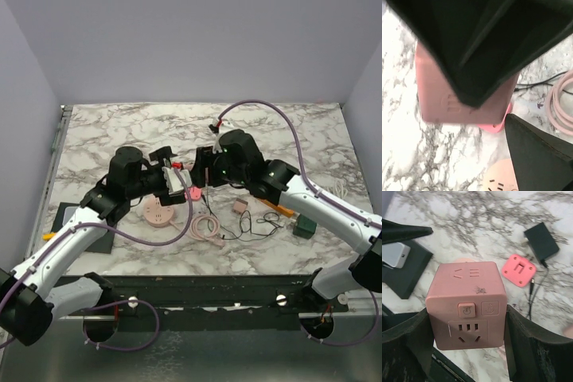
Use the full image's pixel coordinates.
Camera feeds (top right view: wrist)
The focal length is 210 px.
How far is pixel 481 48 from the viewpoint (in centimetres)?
9.2

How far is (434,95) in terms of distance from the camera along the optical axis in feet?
0.437

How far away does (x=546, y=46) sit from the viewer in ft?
0.270

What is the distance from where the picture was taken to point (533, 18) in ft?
0.262

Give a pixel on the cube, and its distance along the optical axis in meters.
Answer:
[438, 89], 0.129 meters

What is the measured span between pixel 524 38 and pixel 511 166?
26.6cm

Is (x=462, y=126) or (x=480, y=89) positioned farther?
(x=462, y=126)

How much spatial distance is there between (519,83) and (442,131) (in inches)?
6.83

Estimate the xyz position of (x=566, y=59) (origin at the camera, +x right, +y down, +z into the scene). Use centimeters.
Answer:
(13.7, -5.5, 34.8)

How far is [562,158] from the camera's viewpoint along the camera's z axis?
78 mm

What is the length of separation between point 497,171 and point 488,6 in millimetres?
290

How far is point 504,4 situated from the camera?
0.070m

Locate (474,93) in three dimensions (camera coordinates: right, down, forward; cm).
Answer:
(-0.2, -0.1, 11.4)

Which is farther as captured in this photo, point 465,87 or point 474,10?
point 465,87

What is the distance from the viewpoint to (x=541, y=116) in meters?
0.345

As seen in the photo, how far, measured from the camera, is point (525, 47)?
0.089 metres

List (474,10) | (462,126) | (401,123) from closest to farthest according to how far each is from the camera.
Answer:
(474,10)
(462,126)
(401,123)

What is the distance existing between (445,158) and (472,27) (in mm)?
355
